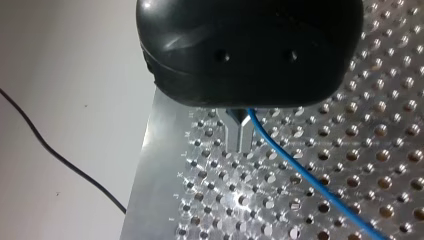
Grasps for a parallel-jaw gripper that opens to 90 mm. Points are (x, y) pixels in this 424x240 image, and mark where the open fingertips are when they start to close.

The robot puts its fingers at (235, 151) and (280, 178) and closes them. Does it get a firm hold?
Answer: No

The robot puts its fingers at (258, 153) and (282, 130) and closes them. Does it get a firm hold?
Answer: Yes

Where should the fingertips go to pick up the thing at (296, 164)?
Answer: [[254, 136], [324, 181]]

